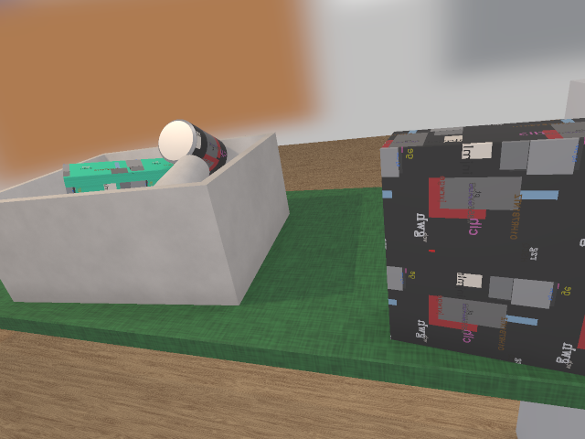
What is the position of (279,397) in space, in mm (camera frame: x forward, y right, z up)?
(1205, -47, -626)

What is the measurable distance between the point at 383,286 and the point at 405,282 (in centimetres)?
12.5

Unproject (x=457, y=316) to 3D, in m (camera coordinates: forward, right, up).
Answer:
(0.316, 0.152, -0.090)

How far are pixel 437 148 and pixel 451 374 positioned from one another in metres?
0.210

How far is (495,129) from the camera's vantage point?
0.905 feet

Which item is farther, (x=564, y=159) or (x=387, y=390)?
(x=387, y=390)

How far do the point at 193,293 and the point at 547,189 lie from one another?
1.327ft

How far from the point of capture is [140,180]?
606 millimetres

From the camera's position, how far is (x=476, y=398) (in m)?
1.088

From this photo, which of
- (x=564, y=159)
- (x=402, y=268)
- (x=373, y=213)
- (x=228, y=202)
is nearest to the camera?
(x=564, y=159)

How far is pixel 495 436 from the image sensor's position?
0.975 metres

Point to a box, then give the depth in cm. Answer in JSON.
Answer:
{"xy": [113, 175], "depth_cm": 57.8}

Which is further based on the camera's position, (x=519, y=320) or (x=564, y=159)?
(x=519, y=320)

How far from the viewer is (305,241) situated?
592 millimetres

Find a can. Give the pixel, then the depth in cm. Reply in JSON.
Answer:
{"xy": [191, 143], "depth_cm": 54.9}

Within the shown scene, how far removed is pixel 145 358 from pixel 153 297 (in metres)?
1.197

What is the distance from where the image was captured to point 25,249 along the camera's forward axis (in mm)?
501

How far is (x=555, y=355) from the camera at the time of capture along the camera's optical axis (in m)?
0.292

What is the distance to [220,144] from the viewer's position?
63.3 cm
